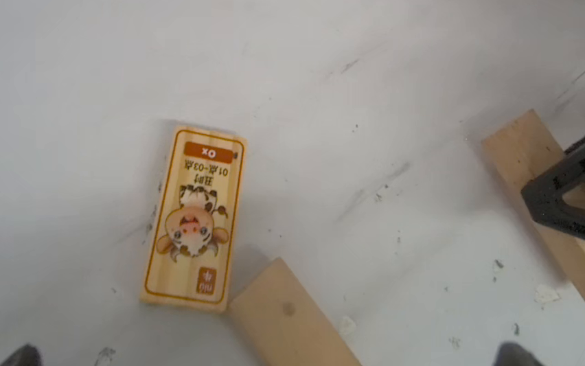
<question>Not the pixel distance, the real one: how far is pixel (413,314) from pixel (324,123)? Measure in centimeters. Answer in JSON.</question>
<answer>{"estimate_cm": 8}</answer>
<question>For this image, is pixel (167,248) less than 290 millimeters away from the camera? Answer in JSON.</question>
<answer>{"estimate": true}</answer>
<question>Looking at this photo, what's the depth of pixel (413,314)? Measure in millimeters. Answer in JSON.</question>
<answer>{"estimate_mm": 197}</answer>
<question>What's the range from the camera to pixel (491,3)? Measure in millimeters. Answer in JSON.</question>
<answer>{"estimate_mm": 263}</answer>
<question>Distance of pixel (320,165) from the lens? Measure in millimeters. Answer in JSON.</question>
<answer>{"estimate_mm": 203}</answer>
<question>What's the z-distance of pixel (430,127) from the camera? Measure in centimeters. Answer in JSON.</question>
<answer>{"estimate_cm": 23}</answer>
